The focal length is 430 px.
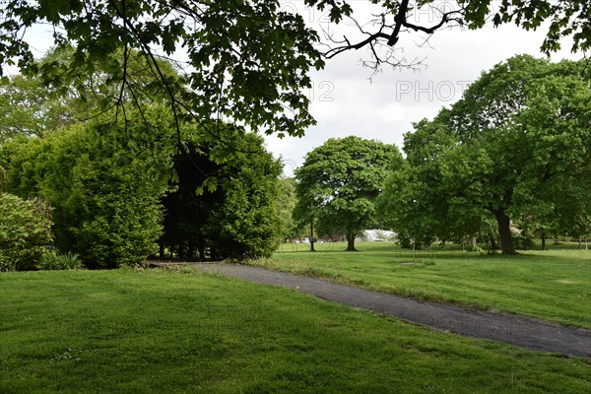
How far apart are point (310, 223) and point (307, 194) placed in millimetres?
2799

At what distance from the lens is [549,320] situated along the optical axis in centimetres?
912

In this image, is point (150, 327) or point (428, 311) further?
point (428, 311)

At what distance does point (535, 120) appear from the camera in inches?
904

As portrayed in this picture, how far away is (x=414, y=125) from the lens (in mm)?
30516

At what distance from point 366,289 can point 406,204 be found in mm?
15670

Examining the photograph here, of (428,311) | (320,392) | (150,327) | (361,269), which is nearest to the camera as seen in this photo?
(320,392)

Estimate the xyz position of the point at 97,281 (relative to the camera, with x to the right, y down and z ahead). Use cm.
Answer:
(-500, 212, 1077)

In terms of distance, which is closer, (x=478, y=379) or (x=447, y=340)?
(x=478, y=379)

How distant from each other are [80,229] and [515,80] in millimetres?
25492

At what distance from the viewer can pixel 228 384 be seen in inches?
183

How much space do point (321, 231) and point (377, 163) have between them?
27.6 feet

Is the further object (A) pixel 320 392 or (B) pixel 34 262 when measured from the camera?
(B) pixel 34 262

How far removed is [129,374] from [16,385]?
111cm

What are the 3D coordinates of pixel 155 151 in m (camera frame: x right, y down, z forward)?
(-1.97, -0.64, 6.01)

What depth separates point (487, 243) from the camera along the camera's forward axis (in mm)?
36219

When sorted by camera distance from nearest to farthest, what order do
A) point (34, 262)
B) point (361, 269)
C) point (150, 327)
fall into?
point (150, 327), point (34, 262), point (361, 269)

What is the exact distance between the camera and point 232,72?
5.28m

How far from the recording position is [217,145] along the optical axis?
573cm

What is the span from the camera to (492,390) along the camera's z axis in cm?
481

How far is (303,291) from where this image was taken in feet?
36.0

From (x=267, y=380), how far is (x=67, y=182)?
13.2 m

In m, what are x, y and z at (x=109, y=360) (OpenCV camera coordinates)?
(-2.32, 2.04, 5.35)
